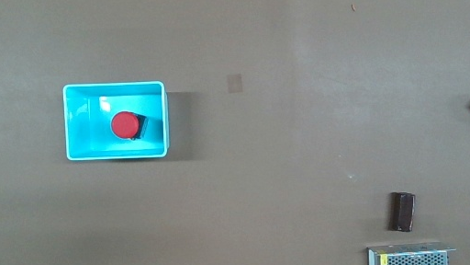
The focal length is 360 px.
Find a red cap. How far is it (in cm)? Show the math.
Pixel: (124, 122)
Edges: (111, 125), (139, 125)
Size in the image = 139 − 111 = 28 px
Physical size ≈ 3.8 cm
Distance from the camera = focal length × physical size / size in the image = 360 × 3.8 / 28 = 48.9 cm
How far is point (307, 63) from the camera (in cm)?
58.1
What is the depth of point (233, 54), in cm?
57.7
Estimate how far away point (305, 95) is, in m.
0.583
